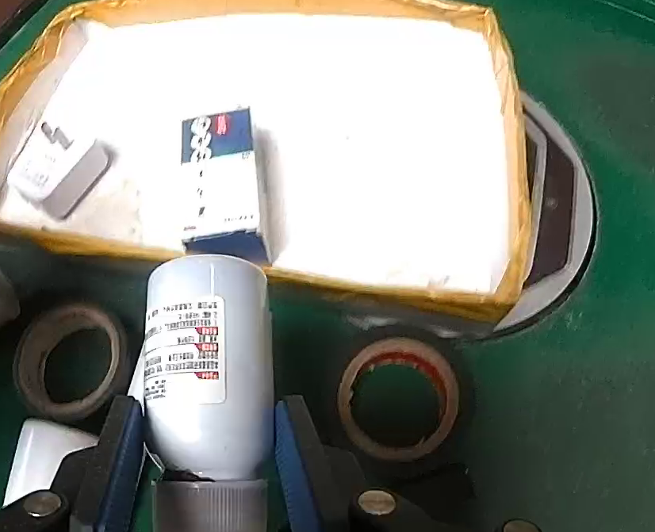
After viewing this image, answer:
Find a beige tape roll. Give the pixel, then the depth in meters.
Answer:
[70,360], 0.200 meters

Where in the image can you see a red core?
(403,399)

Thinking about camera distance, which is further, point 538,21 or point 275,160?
point 538,21

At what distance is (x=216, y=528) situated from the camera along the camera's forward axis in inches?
3.86

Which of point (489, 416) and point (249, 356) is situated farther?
point (489, 416)

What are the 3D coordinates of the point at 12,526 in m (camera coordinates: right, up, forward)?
(-0.048, -0.042, 0.057)

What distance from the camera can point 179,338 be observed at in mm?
114

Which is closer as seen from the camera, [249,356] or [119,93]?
[249,356]

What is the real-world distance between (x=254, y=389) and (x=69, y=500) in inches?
2.14

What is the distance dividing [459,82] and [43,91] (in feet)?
0.874

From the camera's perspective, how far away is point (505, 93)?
21.5cm

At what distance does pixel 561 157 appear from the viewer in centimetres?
25.5

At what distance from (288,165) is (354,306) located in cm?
8.9

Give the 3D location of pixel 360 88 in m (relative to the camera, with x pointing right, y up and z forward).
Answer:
(0.022, 0.100, 0.267)

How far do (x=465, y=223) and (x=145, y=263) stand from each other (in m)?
0.147

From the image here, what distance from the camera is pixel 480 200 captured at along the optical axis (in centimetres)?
23.2

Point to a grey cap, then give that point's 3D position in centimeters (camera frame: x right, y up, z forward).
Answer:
(211, 525), at (-2.4, -5.9, 9.8)

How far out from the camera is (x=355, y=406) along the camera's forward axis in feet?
0.626

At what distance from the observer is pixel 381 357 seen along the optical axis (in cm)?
19.4

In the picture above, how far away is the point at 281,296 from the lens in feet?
0.687
